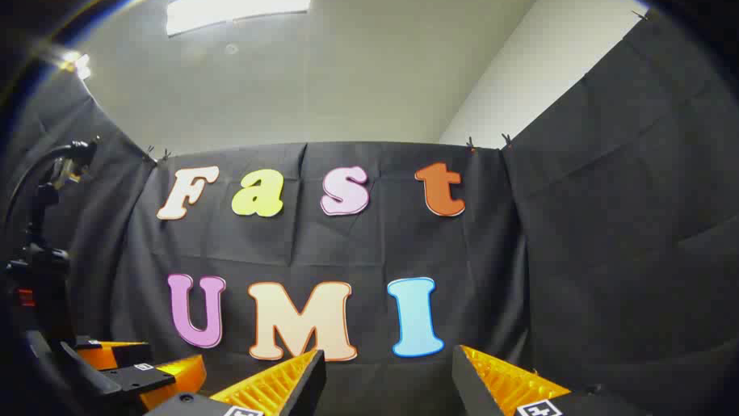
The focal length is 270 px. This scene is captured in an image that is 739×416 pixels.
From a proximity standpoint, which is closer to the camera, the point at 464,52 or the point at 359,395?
the point at 359,395

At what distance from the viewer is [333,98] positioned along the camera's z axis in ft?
6.809

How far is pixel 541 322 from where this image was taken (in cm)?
70.7

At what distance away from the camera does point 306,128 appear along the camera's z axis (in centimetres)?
241.9

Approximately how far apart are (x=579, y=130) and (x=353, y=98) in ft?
5.993

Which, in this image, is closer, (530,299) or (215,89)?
(530,299)

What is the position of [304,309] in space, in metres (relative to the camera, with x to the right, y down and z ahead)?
(-0.217, 0.366, 0.754)

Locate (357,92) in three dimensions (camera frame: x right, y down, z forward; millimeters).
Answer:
(-118, -1130, 2016)

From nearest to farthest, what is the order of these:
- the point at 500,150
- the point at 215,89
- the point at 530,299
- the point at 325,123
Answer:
the point at 530,299
the point at 500,150
the point at 215,89
the point at 325,123

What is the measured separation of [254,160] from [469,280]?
1063mm

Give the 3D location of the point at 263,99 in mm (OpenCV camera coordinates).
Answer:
(-951, -1118, 1991)

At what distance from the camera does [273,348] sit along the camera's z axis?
2.195 ft

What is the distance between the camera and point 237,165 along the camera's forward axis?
1066mm

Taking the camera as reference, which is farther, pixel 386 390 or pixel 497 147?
pixel 497 147

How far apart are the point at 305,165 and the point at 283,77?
4.317 feet

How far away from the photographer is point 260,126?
2.311 metres

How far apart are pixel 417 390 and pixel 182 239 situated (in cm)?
107.8

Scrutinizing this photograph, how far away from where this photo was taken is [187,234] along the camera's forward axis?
854mm

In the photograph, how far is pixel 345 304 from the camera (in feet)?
2.553

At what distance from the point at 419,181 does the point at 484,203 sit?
29.8 cm

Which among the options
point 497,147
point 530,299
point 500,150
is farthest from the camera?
point 497,147

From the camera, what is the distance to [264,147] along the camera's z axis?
1.129 meters

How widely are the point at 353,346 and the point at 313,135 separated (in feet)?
7.667
